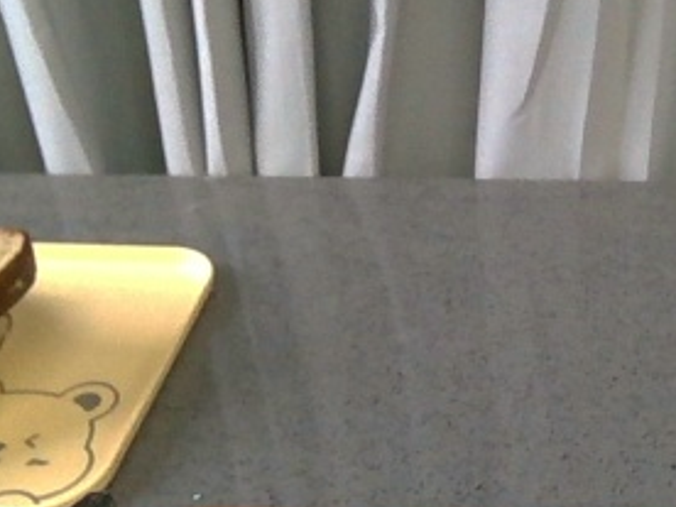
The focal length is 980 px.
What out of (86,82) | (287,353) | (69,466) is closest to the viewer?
(69,466)

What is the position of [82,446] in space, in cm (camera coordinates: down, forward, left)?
(9.4, 48.0, 12.2)

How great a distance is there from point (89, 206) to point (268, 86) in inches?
5.96

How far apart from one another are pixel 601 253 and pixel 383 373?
0.179 metres

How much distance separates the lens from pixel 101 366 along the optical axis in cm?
53.5

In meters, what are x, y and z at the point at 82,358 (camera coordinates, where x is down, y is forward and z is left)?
(0.058, 0.544, 0.137)

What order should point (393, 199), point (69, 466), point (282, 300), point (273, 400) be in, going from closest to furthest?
point (69, 466), point (273, 400), point (282, 300), point (393, 199)

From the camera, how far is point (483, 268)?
59.8 centimetres

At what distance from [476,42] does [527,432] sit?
1.003 ft

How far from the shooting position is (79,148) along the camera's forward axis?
74.9 centimetres

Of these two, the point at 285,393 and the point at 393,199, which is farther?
the point at 393,199

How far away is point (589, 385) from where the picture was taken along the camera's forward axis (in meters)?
0.489

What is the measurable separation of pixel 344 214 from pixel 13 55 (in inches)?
10.83

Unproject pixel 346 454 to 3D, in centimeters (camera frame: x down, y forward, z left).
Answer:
(9.5, 46.1, -0.4)

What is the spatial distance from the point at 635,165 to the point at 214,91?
0.300 m

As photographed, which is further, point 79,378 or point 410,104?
point 410,104

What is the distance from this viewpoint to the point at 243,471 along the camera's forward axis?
45.6cm

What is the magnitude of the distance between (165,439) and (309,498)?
85 millimetres

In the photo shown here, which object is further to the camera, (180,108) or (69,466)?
(180,108)

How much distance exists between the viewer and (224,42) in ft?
2.231

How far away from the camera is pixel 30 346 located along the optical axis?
557 mm

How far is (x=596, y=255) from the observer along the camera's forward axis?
60.1 cm

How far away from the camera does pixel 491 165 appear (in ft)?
2.260
